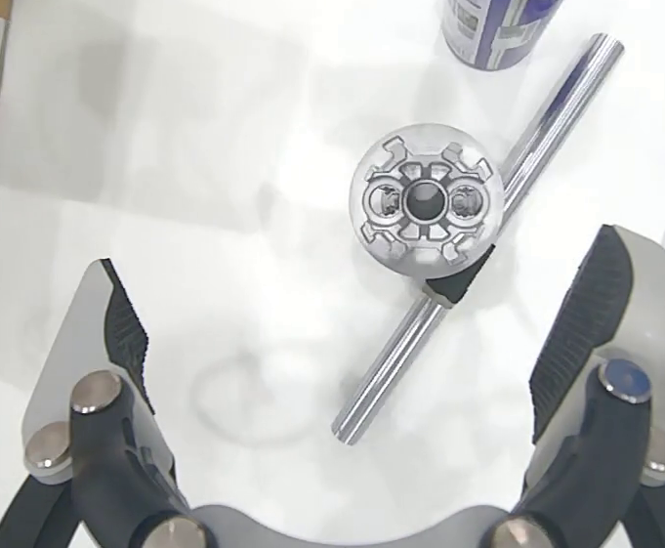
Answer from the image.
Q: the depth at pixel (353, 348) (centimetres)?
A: 26.0 centimetres
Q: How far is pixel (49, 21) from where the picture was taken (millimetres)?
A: 265 millimetres
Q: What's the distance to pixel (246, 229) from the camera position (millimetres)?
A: 261 millimetres
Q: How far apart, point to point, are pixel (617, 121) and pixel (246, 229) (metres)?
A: 0.196 metres
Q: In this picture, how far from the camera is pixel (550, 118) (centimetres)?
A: 20.6 centimetres
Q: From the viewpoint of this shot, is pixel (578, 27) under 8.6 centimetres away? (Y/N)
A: N
